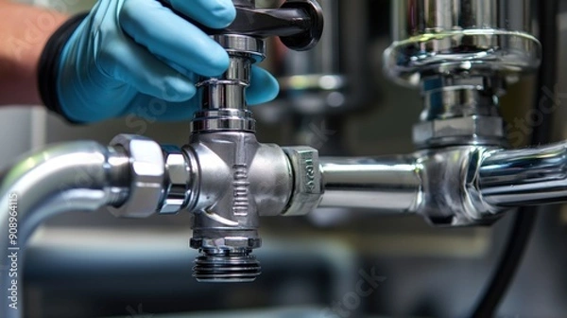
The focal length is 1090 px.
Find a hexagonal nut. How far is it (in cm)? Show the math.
Pixel: (458, 129)
Opposite edges: (413, 132), (503, 125)
Size in pixels = √((503 − 413)² + (132 − 125)²) = 90 px
True size ≈ 7.0 cm
Distance from the camera = focal length × true size / size in pixels = 1090 × 7.0 / 90 = 84.8 cm
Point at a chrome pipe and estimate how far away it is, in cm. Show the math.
Pixel: (371, 184)
Opposite edges: (323, 182), (420, 185)
Size in pixels = √((420 − 323)² + (185 − 182)²) = 97 px
True size ≈ 7.5 cm
Distance from the camera = focal length × true size / size in pixels = 1090 × 7.5 / 97 = 84.3 cm
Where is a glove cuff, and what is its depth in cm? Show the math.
Pixel: (54, 63)
Opposite edges: (45, 106), (70, 18)
Size in pixels = √((70 − 45)² + (106 − 18)²) = 91 px
True size ≈ 8.3 cm
Distance from the camera = focal length × true size / size in pixels = 1090 × 8.3 / 91 = 99.4 cm
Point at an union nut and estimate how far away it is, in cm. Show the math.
Pixel: (142, 176)
Opposite edges: (141, 136), (142, 217)
Size in pixels = √((142 − 141)² + (217 − 136)²) = 81 px
True size ≈ 5.3 cm
Distance from the camera = focal length × true size / size in pixels = 1090 × 5.3 / 81 = 71.3 cm
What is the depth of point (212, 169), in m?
0.745
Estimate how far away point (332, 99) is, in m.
1.158
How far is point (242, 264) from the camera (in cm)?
74.3
